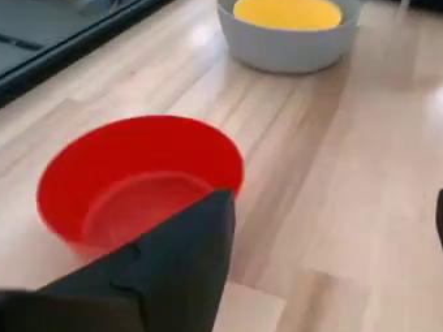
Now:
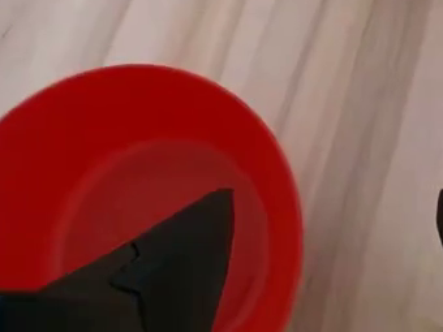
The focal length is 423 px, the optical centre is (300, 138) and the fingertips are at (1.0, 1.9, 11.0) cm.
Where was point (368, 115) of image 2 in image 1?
[286, 176]
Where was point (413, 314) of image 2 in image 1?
[301, 264]
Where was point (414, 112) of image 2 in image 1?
[312, 177]
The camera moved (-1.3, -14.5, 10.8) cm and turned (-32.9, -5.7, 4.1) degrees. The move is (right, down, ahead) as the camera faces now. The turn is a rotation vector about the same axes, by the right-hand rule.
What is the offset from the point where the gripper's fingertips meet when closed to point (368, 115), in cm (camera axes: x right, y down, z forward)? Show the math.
Match in image 1: (286, 176)
Lens distortion: small
Without the rotation = (286, 176) rotated by (32.9, 5.7, -4.1) degrees = (324, -85)
Parallax in y = -85 - 115 = -200 px
Pixels from centre = -85 - 138 = -223 px
Depth = (focal length · move down - pixels from centre · move ahead) / parallax = (423 · (-14.5) - (-223) · 10.8) / (-200) = (-6133.5 - (-2408.4)) / (-200) = -3725.1 / (-200) = 18.6 cm
Right of the camera = (x - centre x) · depth / focal length = (368 - 300) · 18.6 / 423 = 3.0 cm
Down from the camera = (y - centre y) · depth / focal length = (115 - 138) · 18.6 / 423 = -1.0 cm
From the fingertips = (right, down, depth) - fingertips = (3.0, -1.0, 18.6) - (1.0, 1.9, 11.0) = (2.0, -2.9, 7.6) cm
Is that point where the fingertips would close? no
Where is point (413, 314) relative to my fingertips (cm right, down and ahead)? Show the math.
Match in image 1: (301, 264)
Lens distortion: small
Without the rotation = (301, 264) rotated by (32.9, 5.7, -4.1) degrees = (344, 12)
Parallax in y = 12 - 314 = -302 px
Pixels from centre = 12 - 138 = -126 px
Depth = (focal length · move down - pixels from centre · move ahead) / parallax = (423 · (-14.5) - (-126) · 10.8) / (-302) = (-6133.5 - (-1360.8)) / (-302) = -4772.7 / (-302) = 15.8 cm
Right of the camera = (x - centre x) · depth / focal length = (413 - 300) · 15.8 / 423 = 4.2 cm
Down from the camera = (y - centre y) · depth / focal length = (314 - 138) · 15.8 / 423 = 6.6 cm
From the fingertips = (right, down, depth) - fingertips = (4.2, 6.6, 15.8) - (1.0, 1.9, 11.0) = (3.2, 4.7, 4.8) cm
Is that point where the fingertips would close? no
